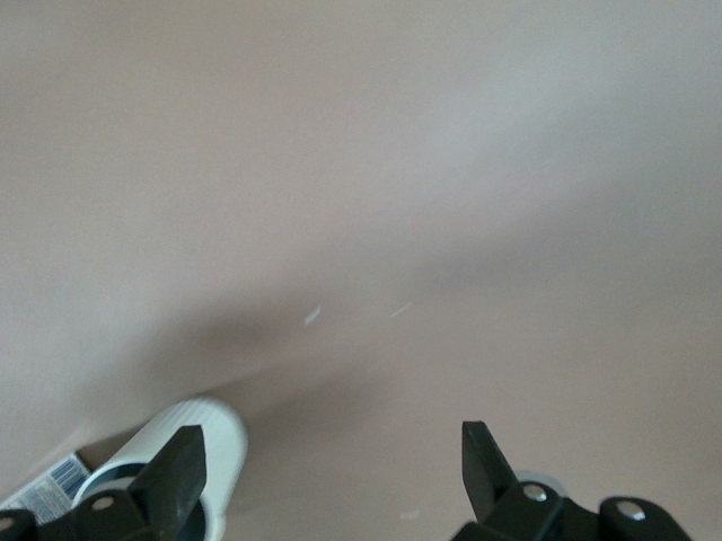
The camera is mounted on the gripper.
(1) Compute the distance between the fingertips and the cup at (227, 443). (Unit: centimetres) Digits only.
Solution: 19.8
